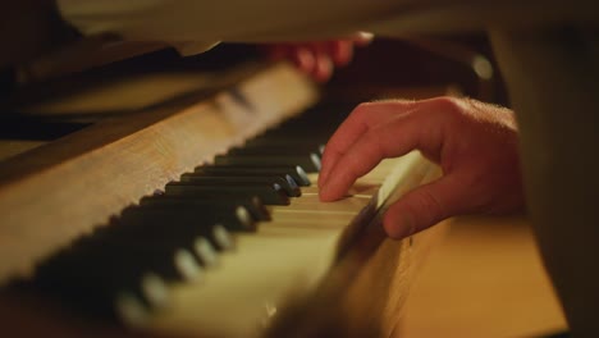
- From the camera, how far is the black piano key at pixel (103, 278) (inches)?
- 28 inches
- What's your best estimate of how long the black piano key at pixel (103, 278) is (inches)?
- 3 inches
